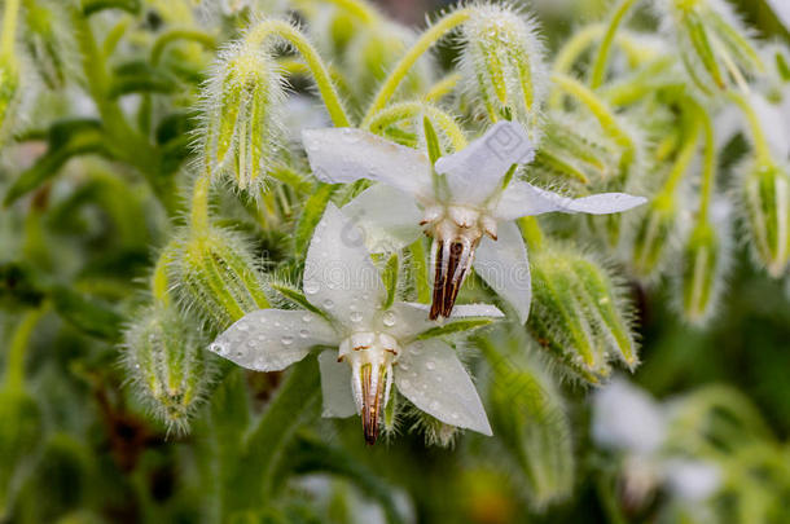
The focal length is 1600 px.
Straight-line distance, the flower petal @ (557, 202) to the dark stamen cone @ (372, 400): 2.0 centimeters.
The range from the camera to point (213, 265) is 12.6 centimeters.
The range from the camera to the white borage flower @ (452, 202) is 11.7 centimeters.
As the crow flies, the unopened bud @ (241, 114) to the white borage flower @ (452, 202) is 1.8 centimeters.
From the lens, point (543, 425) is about 15.7 centimeters away.
